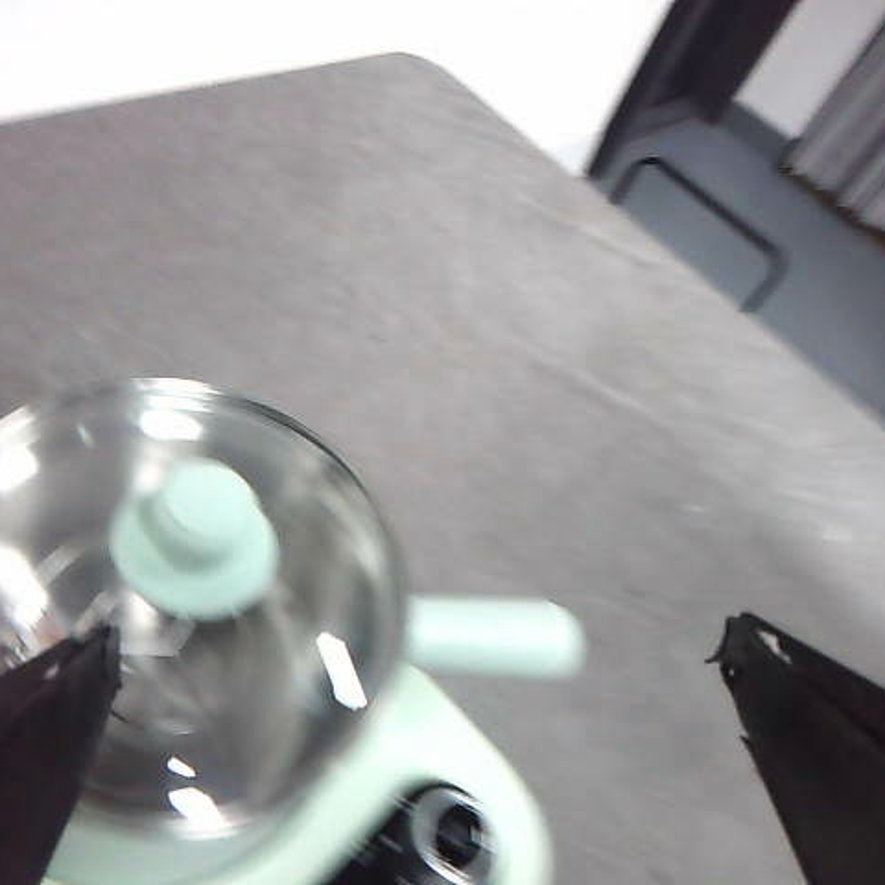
(1) How far past the fingertips, in the pointing direction, is the lid at pixel (165, 507)? [mm] Digits only.
Solution: 124
(2) lateral offset of the lid at pixel (165, 507) from the gripper fingers? [mm] Digits only. Use signs: + is right.
Solution: -78
